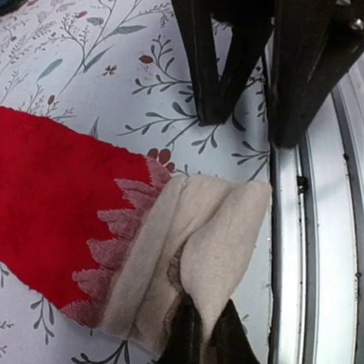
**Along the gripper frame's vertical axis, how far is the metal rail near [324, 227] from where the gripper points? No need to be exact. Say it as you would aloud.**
Up by sixteen millimetres.

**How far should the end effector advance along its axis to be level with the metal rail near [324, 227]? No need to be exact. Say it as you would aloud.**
Thirty-one millimetres.

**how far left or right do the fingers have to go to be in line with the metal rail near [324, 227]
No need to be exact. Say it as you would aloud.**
Right by fifty-six millimetres.

